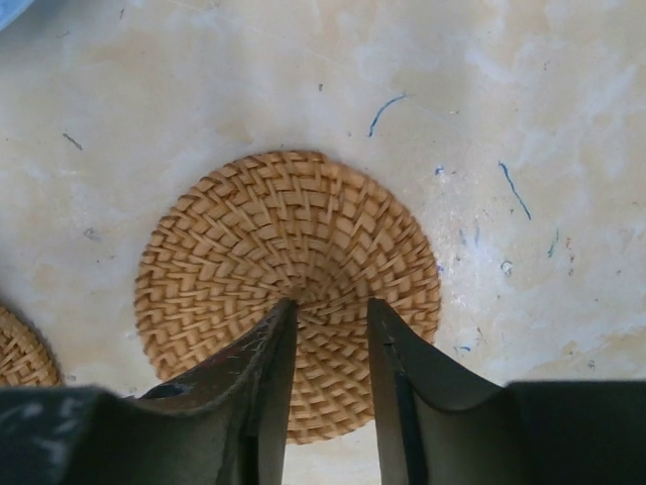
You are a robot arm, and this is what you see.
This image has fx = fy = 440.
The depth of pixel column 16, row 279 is 15.6 centimetres.
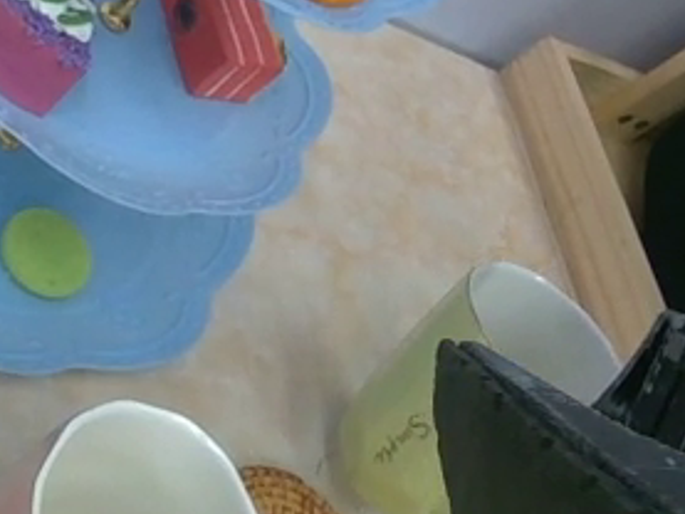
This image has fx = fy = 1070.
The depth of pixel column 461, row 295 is 46.2 centimetres.
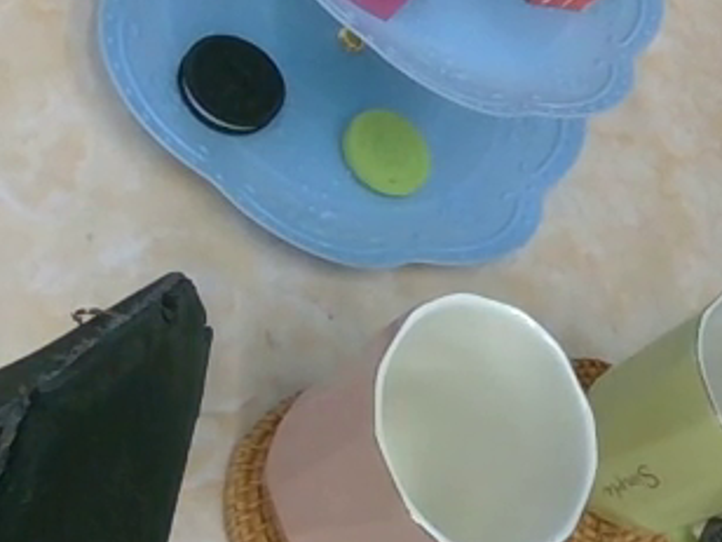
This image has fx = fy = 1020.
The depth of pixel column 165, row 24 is 45.2 centimetres.
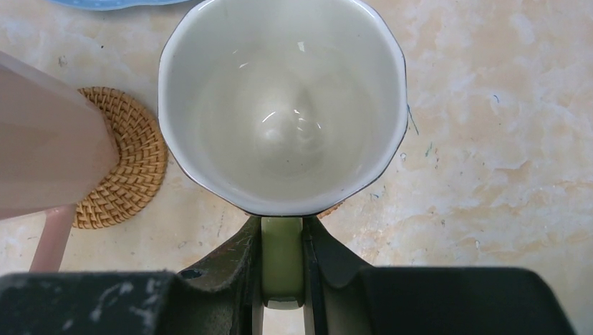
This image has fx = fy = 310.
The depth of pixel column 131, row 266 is 21.5 centimetres.
